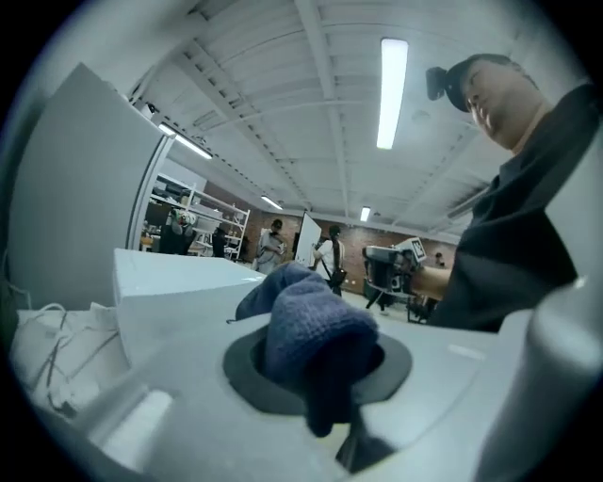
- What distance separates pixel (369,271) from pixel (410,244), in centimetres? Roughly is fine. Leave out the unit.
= 13
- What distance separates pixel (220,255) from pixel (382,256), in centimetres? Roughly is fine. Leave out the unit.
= 271
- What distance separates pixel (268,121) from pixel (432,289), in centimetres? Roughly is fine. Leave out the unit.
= 254
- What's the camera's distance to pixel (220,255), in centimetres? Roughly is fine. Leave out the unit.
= 238
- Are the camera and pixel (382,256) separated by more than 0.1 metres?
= yes
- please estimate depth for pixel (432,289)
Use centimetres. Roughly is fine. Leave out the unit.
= 29
